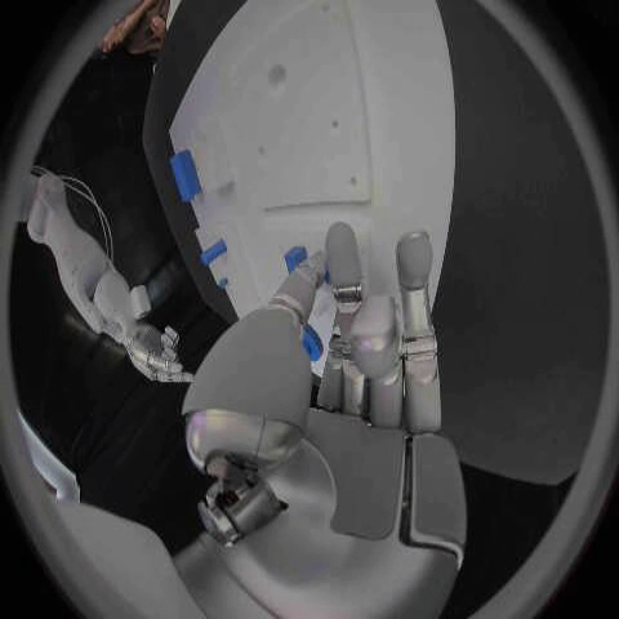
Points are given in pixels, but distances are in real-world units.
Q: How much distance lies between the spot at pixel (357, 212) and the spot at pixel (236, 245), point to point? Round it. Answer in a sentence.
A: The Euclidean distance from the spot at pixel (357, 212) to the spot at pixel (236, 245) measures 0.17 metres.
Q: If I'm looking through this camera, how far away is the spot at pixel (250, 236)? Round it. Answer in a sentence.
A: The image puts the spot at pixel (250, 236) at a depth of 0.20 metres.
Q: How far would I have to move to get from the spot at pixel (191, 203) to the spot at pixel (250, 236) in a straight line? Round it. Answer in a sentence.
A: The estimated distance from the spot at pixel (250, 236) to the spot at pixel (191, 203) is 0.18 metres.
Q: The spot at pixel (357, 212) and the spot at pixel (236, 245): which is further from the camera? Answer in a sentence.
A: When the spot at pixel (357, 212) and the spot at pixel (236, 245) are compared by camera distance, the farther is the spot at pixel (236, 245).
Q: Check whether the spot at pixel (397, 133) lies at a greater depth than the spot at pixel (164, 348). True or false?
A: False.
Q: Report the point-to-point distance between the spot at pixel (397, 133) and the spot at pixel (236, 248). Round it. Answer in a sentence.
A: As the crow flies, the spot at pixel (397, 133) to the spot at pixel (236, 248) is 0.22 metres.
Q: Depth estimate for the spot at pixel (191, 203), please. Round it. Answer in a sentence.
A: The distance from the camera to the spot at pixel (191, 203) is 0.26 metres.
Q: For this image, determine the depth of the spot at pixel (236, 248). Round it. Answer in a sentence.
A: The distance between the lens and the spot at pixel (236, 248) is 0.23 metres.
